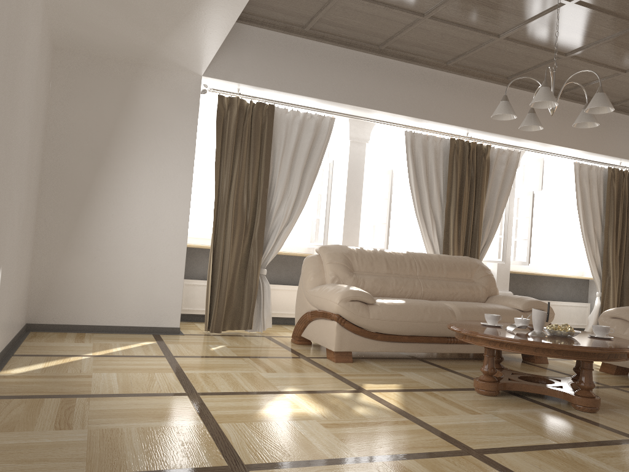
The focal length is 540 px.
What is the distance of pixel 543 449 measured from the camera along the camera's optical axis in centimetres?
238

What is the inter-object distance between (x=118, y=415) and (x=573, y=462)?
194 cm

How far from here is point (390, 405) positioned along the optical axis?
2.93 meters

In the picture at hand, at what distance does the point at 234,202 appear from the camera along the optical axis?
16.6 ft

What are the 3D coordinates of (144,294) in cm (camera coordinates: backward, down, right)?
(-467, 50, -146)

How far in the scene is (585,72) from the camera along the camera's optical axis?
5.66m

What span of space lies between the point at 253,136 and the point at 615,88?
13.4ft

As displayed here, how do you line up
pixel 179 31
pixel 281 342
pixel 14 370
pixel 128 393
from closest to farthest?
pixel 128 393
pixel 14 370
pixel 179 31
pixel 281 342

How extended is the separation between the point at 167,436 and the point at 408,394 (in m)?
1.55

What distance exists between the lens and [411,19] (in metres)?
4.76

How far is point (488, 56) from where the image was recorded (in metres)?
5.44

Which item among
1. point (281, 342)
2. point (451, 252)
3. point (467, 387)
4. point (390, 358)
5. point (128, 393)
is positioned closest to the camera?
point (128, 393)

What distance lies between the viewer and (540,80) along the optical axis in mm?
5990

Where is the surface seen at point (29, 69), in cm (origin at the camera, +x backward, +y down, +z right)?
(-325, -99, -170)

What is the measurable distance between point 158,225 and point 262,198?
1008mm

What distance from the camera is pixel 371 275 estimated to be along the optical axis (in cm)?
479

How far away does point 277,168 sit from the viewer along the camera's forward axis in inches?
209

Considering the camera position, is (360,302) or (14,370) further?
(360,302)

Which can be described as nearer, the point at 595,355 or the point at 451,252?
the point at 595,355

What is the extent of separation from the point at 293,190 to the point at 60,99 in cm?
218

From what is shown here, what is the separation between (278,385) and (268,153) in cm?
262

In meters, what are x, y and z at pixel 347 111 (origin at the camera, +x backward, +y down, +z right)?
(-5.65, -1.29, 0.34)
